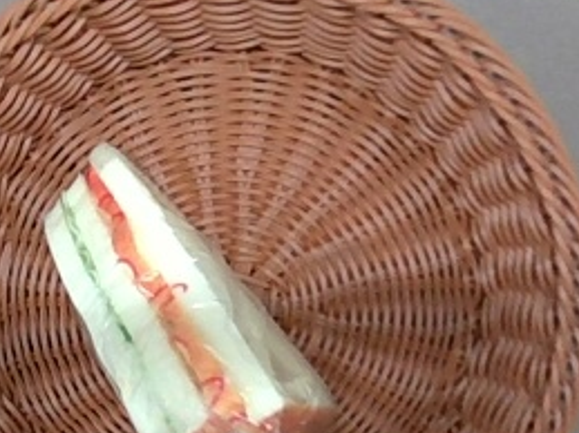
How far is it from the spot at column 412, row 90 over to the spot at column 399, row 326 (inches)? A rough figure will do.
Estimated: 4 in.
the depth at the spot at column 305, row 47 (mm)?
Approximately 375 mm.
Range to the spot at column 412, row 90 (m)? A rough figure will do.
Roughly 0.37 m.
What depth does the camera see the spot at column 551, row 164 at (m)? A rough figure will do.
The spot at column 551, row 164 sits about 0.34 m away.
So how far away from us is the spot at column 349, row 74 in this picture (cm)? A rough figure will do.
38 cm or so.
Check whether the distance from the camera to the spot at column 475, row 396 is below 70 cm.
Yes
